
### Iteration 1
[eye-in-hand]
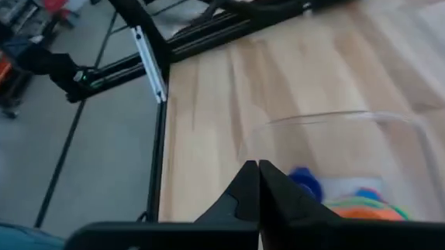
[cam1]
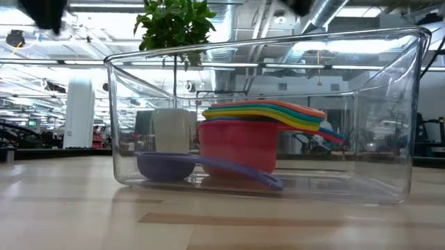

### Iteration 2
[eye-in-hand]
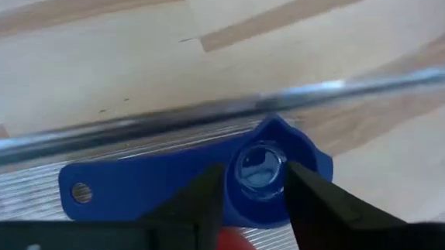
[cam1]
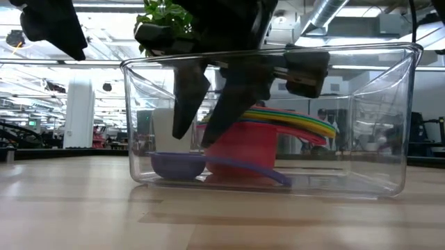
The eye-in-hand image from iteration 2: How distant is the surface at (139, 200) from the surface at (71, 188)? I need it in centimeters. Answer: about 3.2 cm
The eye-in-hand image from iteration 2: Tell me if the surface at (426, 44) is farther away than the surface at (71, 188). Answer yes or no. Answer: yes
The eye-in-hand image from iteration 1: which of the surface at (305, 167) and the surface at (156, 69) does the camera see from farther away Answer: the surface at (156, 69)
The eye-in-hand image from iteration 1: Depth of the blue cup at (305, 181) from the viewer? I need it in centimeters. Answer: about 28.8 cm
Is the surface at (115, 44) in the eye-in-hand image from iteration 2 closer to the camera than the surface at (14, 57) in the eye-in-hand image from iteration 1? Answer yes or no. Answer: yes
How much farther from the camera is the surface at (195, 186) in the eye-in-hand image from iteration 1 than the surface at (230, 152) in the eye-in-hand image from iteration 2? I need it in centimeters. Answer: 24.7 cm
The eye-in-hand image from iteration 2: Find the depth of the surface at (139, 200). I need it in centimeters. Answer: about 11.9 cm
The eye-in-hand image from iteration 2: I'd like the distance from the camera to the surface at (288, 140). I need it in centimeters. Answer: about 13.0 cm
